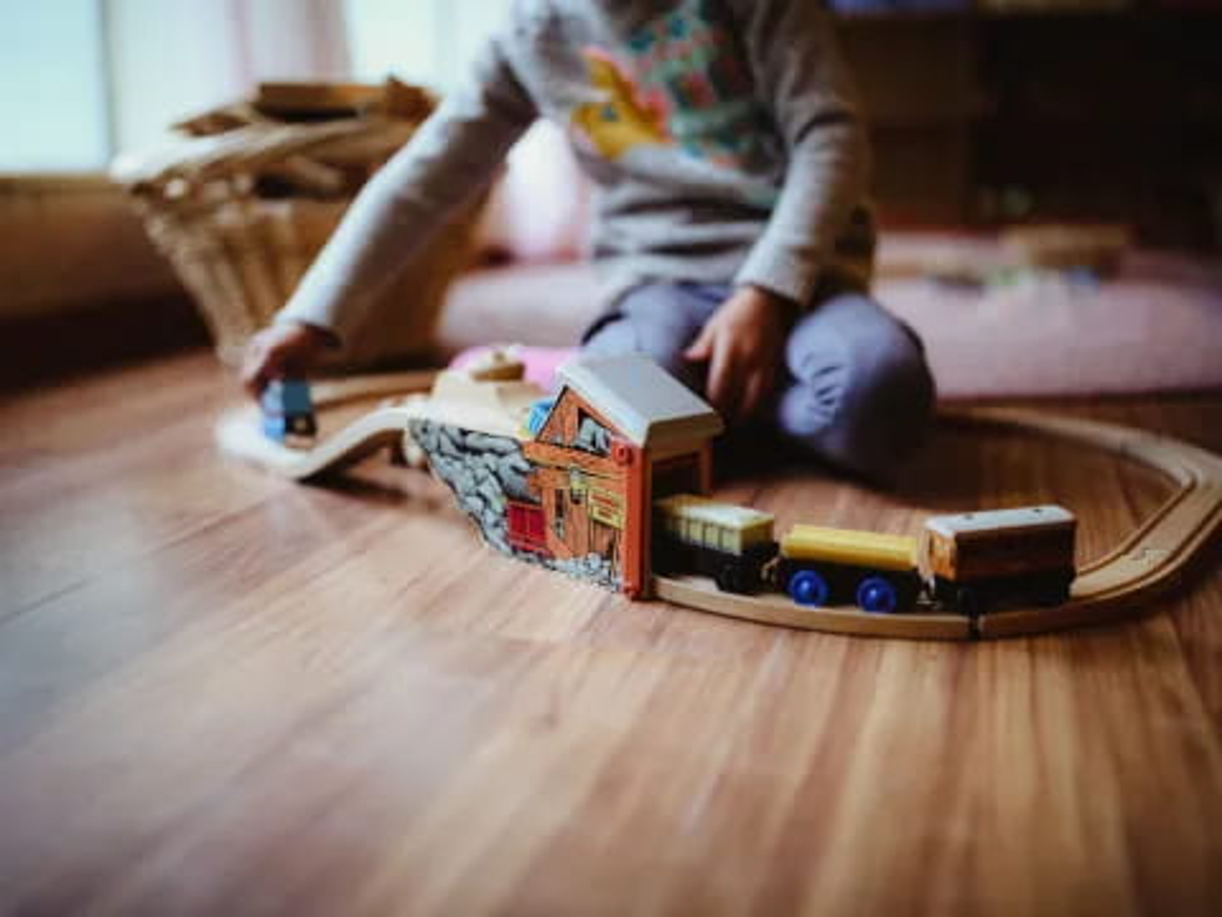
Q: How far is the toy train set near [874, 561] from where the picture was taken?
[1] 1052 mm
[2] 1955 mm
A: 1
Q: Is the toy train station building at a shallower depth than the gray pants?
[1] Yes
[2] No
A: 1
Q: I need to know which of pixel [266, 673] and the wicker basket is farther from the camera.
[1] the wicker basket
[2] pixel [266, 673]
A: 1
